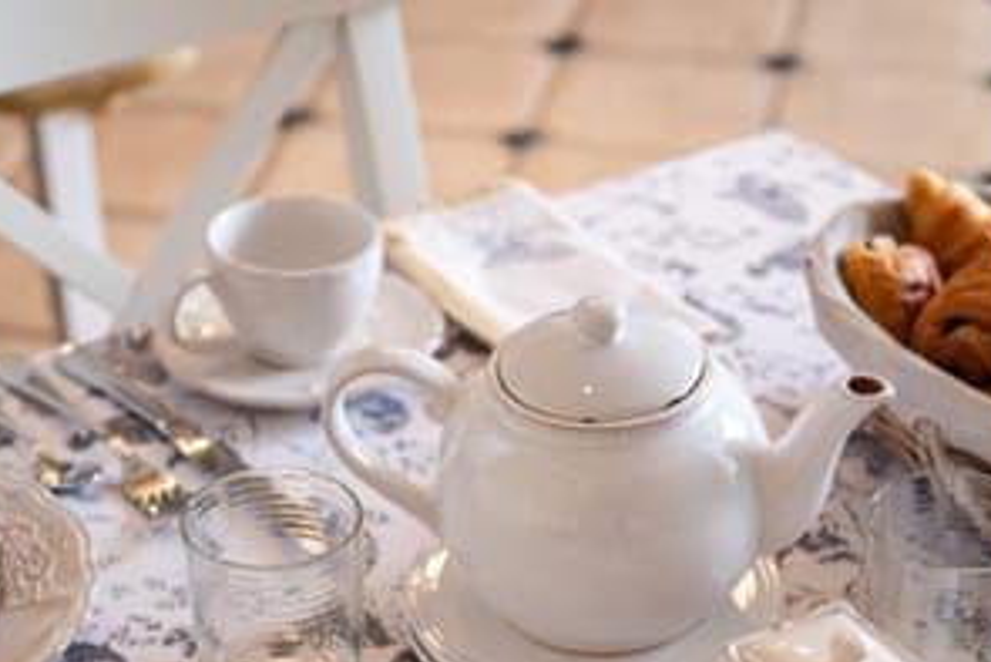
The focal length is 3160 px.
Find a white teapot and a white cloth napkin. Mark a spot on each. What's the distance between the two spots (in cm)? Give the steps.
White teapot: at (602, 472), depth ≈ 127.4 cm
White cloth napkin: at (512, 260), depth ≈ 164.3 cm
Gap across the image ≈ 13.2 cm
Depth gap = 164.3 - 127.4 = 36.9 cm
Distance = sqrt(gap across the image^2 + depth gap^2) = sqrt(13.2^2 + 36.9^2) = 39.2 cm
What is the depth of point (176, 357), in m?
1.553
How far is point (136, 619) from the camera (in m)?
1.385
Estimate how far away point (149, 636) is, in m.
1.374
